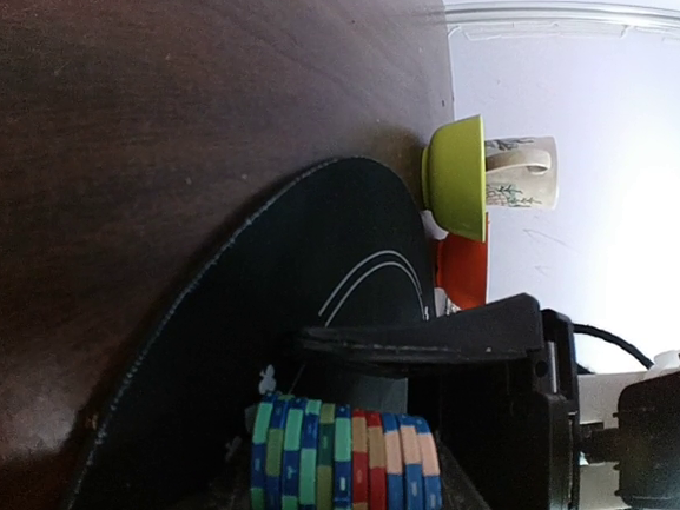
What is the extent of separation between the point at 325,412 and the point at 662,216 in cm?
80.2

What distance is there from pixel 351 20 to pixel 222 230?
0.427 feet

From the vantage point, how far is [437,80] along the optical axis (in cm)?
43.9

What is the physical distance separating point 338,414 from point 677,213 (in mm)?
817

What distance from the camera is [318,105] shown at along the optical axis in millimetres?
133

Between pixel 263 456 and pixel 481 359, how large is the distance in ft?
0.219

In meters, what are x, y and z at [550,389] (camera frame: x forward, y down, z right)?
(0.114, 0.045, 0.070)

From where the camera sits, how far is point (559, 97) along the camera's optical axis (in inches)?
24.02

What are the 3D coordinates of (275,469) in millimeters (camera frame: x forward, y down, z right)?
(69, 42, -13)

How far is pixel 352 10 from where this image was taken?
16.3 centimetres

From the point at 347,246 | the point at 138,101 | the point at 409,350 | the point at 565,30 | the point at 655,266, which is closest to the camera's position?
the point at 138,101

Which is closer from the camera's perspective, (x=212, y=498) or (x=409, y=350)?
(x=212, y=498)

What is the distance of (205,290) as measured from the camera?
0.079 m

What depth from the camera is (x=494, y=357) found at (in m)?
0.107

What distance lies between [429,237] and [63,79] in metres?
0.339

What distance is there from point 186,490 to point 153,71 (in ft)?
0.280

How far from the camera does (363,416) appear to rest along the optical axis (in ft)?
0.259

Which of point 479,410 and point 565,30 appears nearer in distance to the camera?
point 479,410

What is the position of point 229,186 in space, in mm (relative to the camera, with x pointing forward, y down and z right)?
(90, -16, -26)

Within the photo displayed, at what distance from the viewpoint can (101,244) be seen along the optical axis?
0.057 metres

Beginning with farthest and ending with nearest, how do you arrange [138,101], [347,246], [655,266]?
1. [655,266]
2. [347,246]
3. [138,101]

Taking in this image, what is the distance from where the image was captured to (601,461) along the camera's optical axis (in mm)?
102

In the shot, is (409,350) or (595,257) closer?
(409,350)
